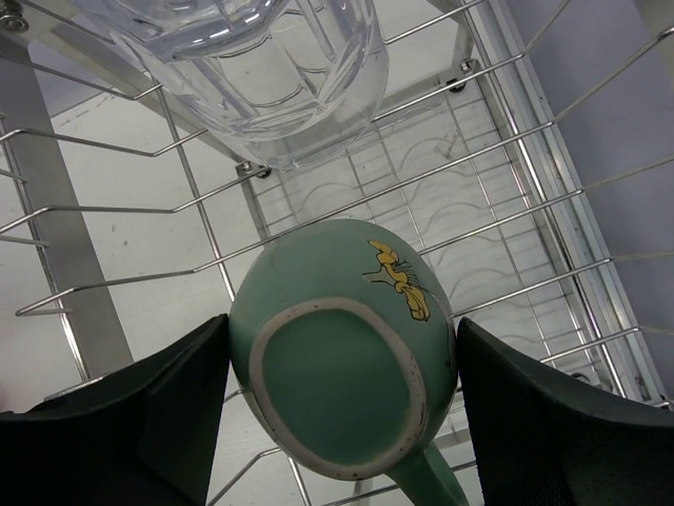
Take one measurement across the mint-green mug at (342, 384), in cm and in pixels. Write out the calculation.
Real size: about 8.0 cm
Edges: (342, 219), (342, 480)
Size in the image = 480 - 219 = 261 px
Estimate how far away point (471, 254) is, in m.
0.449
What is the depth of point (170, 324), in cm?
55.2
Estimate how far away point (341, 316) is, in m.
0.115
